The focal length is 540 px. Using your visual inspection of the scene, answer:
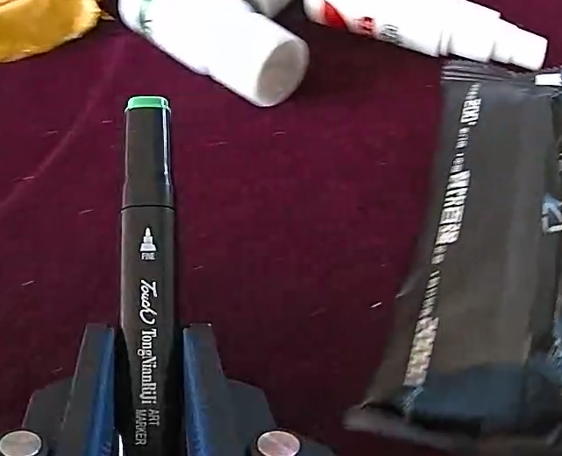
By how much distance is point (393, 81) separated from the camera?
201 mm

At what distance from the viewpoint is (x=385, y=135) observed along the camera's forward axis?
0.619 ft

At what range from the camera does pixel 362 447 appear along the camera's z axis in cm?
13.9

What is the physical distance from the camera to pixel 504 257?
13.1 centimetres

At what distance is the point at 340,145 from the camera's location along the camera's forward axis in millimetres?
189

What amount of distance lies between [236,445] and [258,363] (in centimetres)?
7.1

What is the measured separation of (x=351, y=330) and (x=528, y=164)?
0.229 feet

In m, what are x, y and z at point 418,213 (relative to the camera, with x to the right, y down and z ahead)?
(0.045, -0.004, 0.173)

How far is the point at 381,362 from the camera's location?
0.142m

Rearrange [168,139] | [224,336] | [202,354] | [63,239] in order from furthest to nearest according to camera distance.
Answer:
[63,239] → [224,336] → [168,139] → [202,354]

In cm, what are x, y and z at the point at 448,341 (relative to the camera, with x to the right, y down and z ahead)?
(4.3, 2.8, 12.9)

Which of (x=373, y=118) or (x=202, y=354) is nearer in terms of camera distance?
(x=202, y=354)

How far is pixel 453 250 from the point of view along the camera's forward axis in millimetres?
142

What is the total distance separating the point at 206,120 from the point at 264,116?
0.87 inches

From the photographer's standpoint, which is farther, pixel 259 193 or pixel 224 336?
pixel 259 193

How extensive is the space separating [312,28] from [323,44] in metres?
0.011

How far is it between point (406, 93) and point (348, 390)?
0.111 meters

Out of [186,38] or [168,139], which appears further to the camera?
[186,38]

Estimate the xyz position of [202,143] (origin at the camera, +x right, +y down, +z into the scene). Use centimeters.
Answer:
(-2.8, -3.1, 19.4)

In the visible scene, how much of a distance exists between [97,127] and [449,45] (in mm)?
142

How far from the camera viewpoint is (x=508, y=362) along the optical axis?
117 millimetres

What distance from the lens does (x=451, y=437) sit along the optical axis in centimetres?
12.4

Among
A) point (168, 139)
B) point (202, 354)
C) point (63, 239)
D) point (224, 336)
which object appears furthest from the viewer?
point (63, 239)
